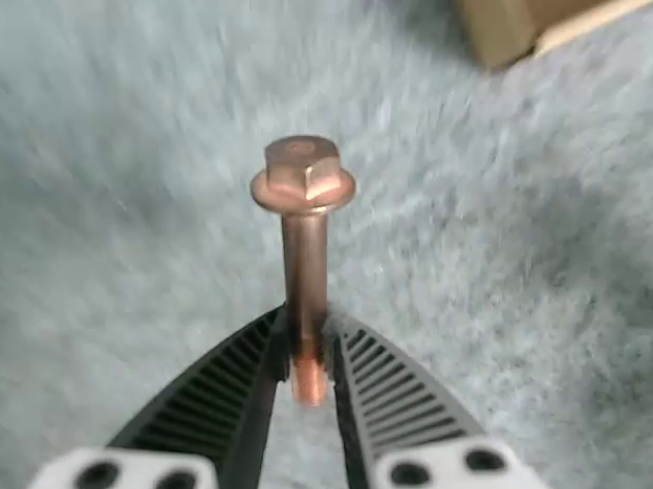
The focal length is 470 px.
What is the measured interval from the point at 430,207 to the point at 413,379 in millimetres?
121

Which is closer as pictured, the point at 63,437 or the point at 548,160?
the point at 548,160

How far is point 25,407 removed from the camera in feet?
0.81

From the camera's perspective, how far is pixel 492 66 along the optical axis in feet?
0.62

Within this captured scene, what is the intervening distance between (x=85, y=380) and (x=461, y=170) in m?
0.21

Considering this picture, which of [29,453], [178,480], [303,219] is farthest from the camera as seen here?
[29,453]

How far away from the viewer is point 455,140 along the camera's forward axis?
0.657 feet

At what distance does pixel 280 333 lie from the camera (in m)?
0.12

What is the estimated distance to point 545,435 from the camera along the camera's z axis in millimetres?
221

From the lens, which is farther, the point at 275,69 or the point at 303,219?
the point at 275,69

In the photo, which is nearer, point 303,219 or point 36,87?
point 303,219

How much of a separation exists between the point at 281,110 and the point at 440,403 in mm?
150

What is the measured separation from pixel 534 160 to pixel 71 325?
229mm

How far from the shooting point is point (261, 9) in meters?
0.20

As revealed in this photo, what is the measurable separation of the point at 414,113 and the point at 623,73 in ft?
0.27

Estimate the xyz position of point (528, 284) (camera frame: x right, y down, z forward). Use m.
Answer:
(0.089, 0.018, 0.209)

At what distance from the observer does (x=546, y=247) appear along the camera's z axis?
20.6 cm

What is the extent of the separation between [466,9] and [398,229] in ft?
0.30

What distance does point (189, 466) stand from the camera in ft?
0.24

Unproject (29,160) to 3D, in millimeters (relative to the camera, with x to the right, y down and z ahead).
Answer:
(-138, -39, 219)

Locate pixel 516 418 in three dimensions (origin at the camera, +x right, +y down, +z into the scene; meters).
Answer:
(0.088, 0.081, 0.221)

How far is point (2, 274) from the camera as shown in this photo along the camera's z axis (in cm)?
23.4

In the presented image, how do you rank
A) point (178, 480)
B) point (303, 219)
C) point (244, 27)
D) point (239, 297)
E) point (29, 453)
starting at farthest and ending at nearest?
point (29, 453) > point (239, 297) > point (244, 27) > point (303, 219) > point (178, 480)
